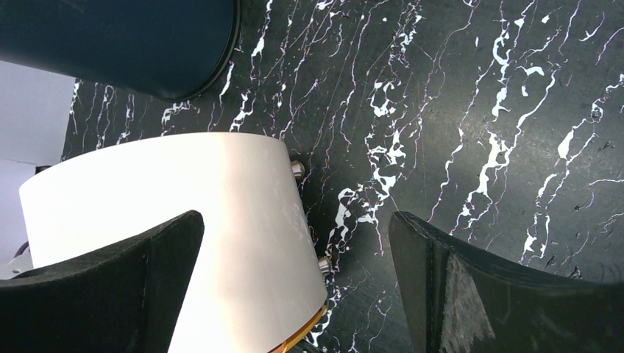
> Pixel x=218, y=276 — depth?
The distance from the camera to pixel x=218, y=276 is 21.7 cm.
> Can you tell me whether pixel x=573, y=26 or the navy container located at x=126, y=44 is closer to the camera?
Of pixel x=573, y=26 and the navy container located at x=126, y=44, the lower depth value goes to pixel x=573, y=26.
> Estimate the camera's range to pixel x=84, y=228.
The range from the camera to pixel x=84, y=228 is 20.8 cm.
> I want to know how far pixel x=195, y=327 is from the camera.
The image puts pixel x=195, y=327 at a depth of 20.2 cm.
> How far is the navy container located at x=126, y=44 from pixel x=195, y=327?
The navy container located at x=126, y=44 and pixel x=195, y=327 sit about 30.4 cm from each other.
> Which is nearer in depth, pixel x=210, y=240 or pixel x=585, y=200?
Looking at pixel x=210, y=240 and pixel x=585, y=200, the camera sits closer to pixel x=210, y=240.
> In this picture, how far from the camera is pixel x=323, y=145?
The camera sees pixel x=323, y=145 at a depth of 40.2 cm.
